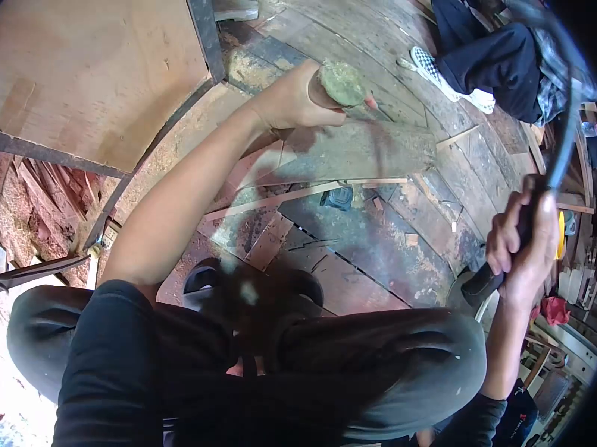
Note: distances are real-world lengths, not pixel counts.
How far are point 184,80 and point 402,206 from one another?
0.63m

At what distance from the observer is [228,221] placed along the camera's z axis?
516mm

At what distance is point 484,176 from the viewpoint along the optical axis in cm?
70.8

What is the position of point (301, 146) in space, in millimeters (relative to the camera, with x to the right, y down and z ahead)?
(9, -159, 459)

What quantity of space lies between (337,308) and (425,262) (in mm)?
323

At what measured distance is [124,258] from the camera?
0.17 metres

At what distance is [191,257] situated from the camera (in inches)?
19.89

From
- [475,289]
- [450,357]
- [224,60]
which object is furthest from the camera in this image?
[224,60]

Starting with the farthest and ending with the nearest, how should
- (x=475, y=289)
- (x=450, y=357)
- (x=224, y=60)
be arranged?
1. (x=224, y=60)
2. (x=475, y=289)
3. (x=450, y=357)

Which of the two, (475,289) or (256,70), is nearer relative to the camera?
(475,289)

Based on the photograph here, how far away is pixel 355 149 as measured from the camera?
48.6 cm

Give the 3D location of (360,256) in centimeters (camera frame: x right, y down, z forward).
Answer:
(16.9, 8.7, 59.9)

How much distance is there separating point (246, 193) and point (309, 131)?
0.661ft

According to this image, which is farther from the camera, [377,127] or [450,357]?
[377,127]

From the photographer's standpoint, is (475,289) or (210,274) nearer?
(475,289)

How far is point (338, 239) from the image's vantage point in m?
0.58

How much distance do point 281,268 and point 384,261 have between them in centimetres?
29.1

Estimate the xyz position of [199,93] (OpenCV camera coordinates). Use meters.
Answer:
(-0.213, -0.295, 0.420)

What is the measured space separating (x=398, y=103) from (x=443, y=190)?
319 millimetres

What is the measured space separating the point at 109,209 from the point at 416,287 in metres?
0.89

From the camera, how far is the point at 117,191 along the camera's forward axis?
1.285 feet

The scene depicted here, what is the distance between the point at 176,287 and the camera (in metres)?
0.50

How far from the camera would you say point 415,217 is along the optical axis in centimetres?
62.6
